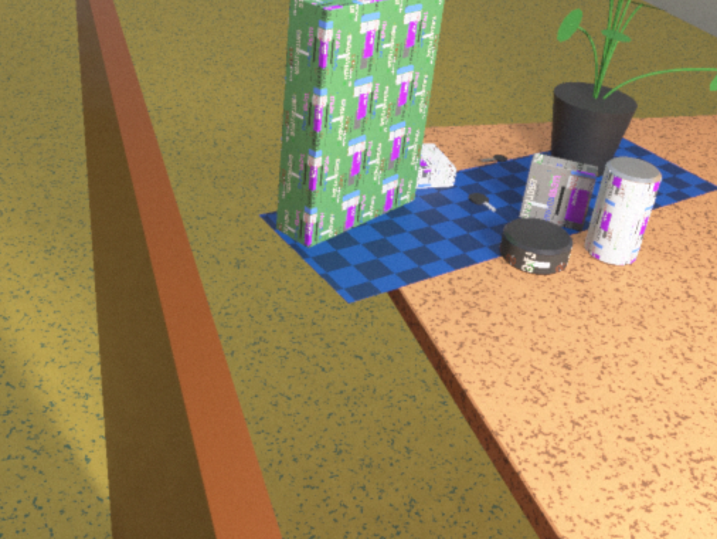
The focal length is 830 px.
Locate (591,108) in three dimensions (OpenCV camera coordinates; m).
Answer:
(0.332, -0.229, 1.158)

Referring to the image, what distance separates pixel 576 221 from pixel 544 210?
0.141ft

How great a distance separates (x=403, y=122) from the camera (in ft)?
3.312

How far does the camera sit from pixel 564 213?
42.34 inches

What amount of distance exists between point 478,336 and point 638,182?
0.276 metres

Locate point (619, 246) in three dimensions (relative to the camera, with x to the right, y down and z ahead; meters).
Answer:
(0.318, -0.028, 0.997)

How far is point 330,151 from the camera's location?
0.930 meters

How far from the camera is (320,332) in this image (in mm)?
2161

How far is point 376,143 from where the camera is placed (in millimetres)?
988

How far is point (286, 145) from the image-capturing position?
941 millimetres

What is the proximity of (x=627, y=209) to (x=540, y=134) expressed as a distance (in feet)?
1.343

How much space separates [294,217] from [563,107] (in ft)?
1.495

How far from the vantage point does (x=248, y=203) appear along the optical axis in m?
2.689

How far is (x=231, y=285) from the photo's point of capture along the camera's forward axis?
229.7 cm

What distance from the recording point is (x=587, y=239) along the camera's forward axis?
103.1cm

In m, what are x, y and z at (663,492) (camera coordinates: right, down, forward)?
(0.261, 0.190, 0.710)
